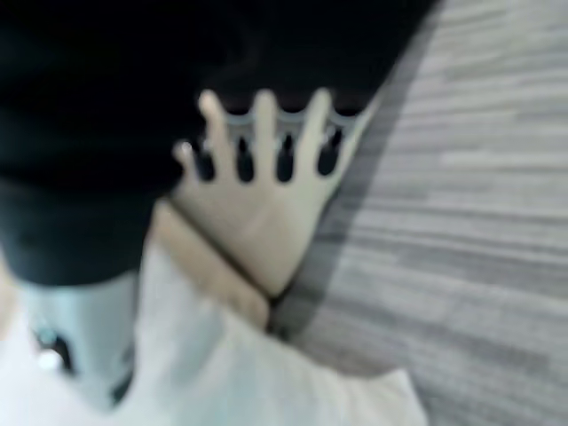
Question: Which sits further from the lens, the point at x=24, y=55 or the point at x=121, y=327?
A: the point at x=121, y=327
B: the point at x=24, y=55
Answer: A

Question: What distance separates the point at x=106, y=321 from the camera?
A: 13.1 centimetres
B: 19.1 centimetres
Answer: A

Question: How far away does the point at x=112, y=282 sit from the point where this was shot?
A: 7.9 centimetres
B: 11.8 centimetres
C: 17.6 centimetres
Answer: B

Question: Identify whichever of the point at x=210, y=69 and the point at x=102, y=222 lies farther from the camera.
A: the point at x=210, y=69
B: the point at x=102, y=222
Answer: B

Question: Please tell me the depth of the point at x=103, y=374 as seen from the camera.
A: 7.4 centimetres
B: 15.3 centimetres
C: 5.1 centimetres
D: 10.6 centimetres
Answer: B

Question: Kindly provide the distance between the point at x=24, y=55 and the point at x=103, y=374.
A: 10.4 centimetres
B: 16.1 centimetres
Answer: B

